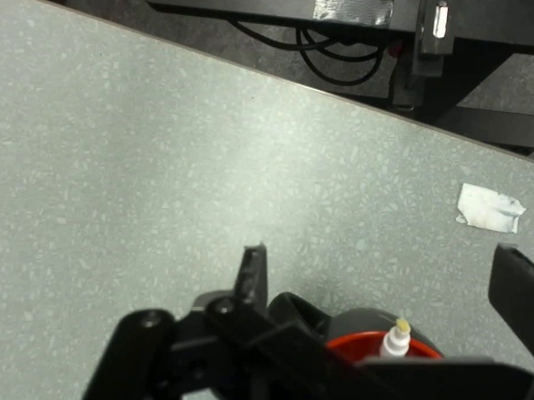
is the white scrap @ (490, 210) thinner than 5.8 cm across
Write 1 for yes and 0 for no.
1
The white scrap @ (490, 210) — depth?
About 0.27 m.
